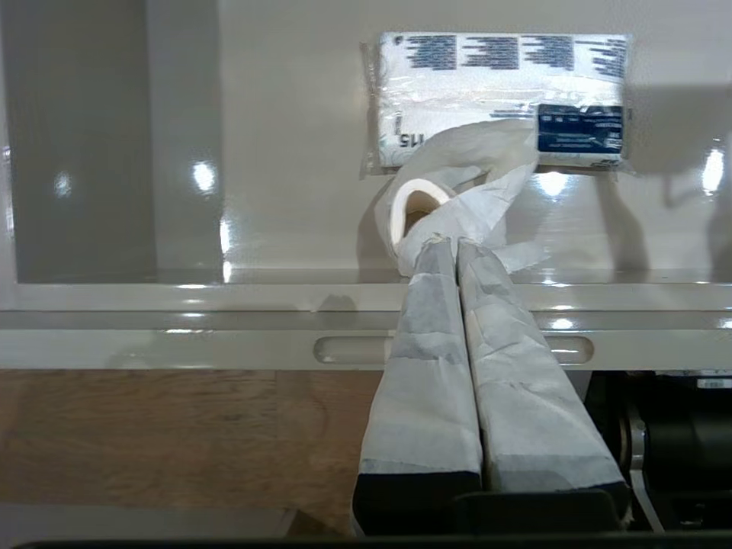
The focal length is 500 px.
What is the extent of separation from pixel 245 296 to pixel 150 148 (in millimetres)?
219

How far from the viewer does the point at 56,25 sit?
33.2cm

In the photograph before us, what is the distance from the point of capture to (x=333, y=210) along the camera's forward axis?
42.4 centimetres

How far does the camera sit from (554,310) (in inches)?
9.76

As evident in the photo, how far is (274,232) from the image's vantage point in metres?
0.429

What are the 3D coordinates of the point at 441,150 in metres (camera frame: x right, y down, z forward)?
(0.050, -0.082, 0.325)

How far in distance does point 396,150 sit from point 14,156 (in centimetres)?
24.0

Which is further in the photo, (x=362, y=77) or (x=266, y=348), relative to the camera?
(x=362, y=77)

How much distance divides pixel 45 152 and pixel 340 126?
20.6cm

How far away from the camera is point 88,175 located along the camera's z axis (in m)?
0.361

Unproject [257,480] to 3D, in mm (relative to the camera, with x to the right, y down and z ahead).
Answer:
(-185, 354, 863)

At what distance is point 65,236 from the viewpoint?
0.343 m

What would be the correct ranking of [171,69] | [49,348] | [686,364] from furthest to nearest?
[171,69]
[49,348]
[686,364]

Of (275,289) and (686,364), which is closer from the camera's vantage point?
(686,364)

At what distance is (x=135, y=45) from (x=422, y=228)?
0.288 metres

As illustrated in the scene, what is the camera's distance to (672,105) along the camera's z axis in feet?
1.290

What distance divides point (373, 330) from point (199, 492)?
796 mm

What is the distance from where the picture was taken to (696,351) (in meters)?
0.201

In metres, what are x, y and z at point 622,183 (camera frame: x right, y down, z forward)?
(0.216, -0.077, 0.401)

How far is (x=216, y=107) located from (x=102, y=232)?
0.136m

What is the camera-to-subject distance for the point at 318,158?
1.384 ft

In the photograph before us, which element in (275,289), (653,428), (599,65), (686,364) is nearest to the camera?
(686,364)

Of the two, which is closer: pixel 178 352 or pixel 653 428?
pixel 178 352
